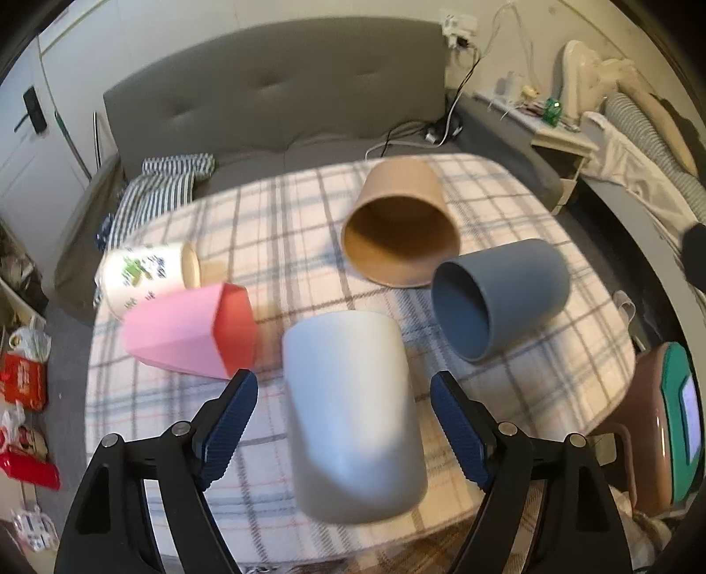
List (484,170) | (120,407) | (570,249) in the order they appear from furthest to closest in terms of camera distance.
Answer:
(484,170), (570,249), (120,407)

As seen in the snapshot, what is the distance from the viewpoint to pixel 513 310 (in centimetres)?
13.9

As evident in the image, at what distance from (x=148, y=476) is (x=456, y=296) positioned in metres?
0.216

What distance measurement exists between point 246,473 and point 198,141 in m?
0.900

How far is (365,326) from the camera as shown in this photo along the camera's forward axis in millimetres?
128

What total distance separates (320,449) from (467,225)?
260 millimetres

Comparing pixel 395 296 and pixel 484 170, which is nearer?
pixel 395 296

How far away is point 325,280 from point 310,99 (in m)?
0.737

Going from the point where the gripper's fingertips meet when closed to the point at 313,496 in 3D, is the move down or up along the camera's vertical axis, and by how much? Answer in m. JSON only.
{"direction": "down", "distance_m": 0.048}

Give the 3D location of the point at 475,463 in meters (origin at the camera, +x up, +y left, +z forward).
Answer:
(-0.048, -0.039, 0.063)

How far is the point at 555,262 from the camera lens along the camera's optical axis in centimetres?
15.0

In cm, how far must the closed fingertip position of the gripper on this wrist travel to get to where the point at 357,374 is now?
1.7

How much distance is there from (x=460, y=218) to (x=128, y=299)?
334mm

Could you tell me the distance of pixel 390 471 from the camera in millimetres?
94

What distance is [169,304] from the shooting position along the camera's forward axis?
0.509 ft

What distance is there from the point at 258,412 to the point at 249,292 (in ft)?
0.340

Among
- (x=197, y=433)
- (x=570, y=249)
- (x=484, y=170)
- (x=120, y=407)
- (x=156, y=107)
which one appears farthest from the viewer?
(x=156, y=107)

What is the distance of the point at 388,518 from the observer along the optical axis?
0.284ft

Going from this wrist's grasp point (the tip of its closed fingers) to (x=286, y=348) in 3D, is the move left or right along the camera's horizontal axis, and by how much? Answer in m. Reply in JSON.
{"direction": "left", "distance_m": 0.030}

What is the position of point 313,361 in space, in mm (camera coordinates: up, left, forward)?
(-27, 14, 122)

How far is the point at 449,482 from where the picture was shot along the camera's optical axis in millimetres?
139

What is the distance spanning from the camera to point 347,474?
9.2 cm

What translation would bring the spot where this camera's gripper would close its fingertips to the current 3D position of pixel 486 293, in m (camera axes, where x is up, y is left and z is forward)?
(0.040, -0.080, 0.005)

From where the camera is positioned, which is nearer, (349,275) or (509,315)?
(509,315)

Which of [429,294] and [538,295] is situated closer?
[538,295]

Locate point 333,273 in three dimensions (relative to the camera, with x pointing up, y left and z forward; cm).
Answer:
(2.5, 0.8, 23.3)

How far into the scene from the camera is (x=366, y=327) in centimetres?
12.8
